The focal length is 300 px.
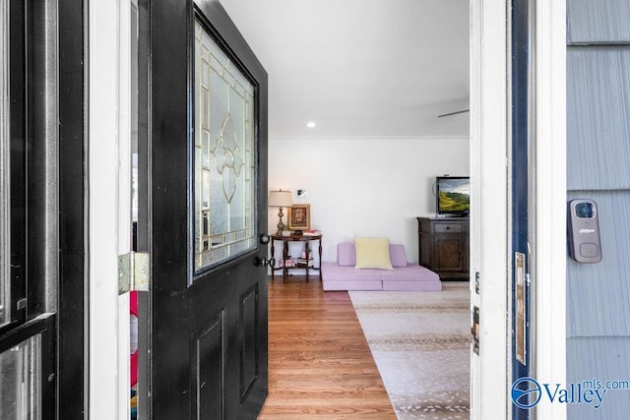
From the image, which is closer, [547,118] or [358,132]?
[547,118]

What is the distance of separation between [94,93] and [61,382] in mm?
621

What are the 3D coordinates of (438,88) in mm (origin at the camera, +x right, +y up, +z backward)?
(1281, 1266, -3135)

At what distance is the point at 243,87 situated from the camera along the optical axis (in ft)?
4.99

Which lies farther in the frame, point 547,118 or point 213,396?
point 213,396

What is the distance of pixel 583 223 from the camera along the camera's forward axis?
66 cm

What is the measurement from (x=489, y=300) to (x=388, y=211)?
4634 millimetres

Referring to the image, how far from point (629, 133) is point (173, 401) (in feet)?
4.48

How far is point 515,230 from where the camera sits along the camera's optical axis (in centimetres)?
73

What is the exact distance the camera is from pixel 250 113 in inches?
63.3

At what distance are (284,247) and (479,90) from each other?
4367 millimetres

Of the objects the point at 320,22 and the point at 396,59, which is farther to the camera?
the point at 396,59

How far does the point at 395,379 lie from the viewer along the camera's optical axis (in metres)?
2.08

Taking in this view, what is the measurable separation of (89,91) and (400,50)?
2297 mm

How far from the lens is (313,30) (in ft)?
6.83

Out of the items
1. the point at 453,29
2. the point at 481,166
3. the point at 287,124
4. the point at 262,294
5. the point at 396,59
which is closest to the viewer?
the point at 481,166

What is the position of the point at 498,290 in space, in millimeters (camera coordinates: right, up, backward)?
(468, -206, -770)

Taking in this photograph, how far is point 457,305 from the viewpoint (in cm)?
365

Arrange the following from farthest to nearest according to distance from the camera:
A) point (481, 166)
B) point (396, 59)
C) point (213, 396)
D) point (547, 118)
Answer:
point (396, 59) → point (213, 396) → point (481, 166) → point (547, 118)

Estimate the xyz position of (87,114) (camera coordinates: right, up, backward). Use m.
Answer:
(-0.51, 0.21, -0.68)

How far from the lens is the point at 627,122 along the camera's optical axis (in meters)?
0.68

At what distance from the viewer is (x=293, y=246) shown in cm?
530

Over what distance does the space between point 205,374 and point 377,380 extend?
1.43m
